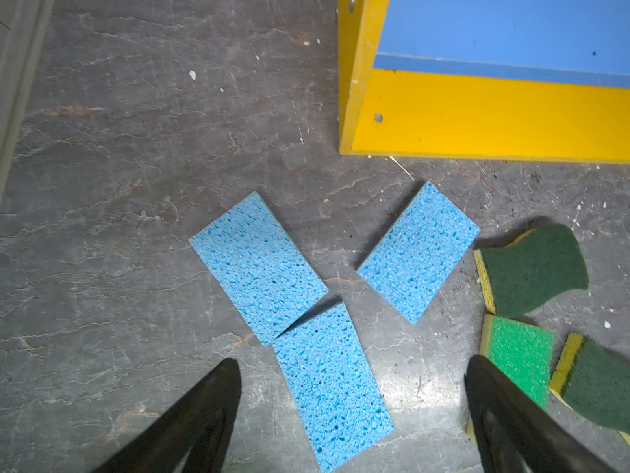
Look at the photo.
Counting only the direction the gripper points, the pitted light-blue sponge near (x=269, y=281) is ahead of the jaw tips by 142 mm.
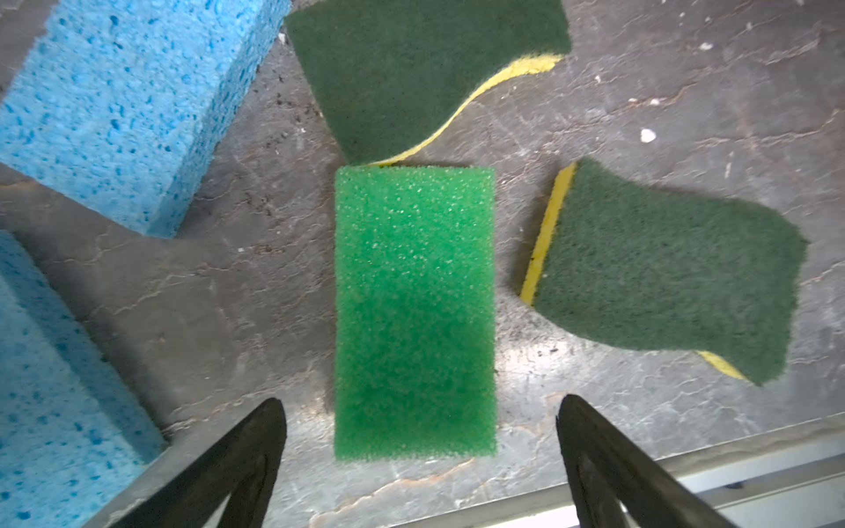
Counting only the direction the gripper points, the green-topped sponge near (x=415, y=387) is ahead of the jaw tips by 22 mm.
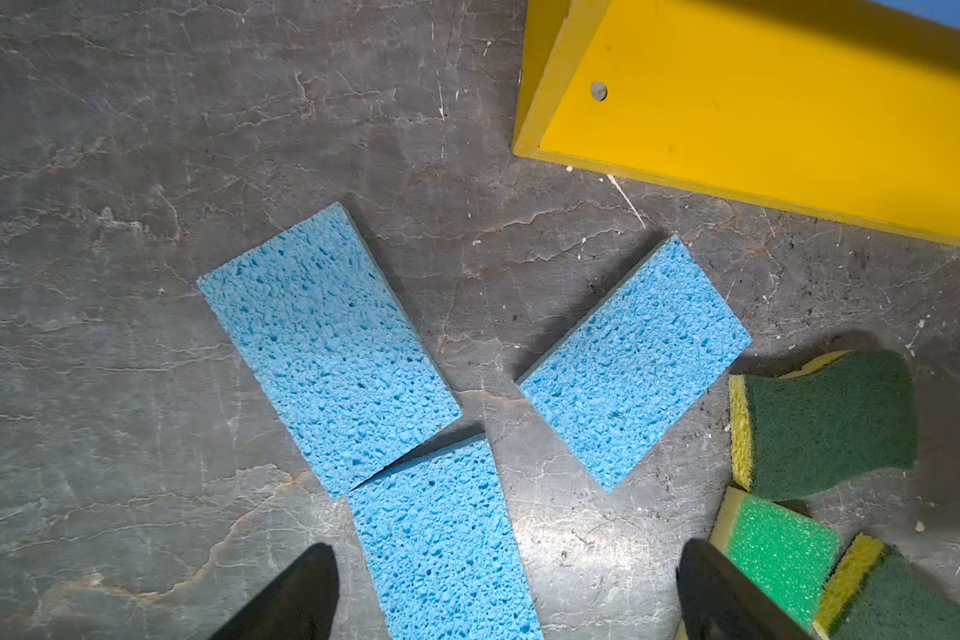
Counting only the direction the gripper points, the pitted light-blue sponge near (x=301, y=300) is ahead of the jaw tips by 122 mm.
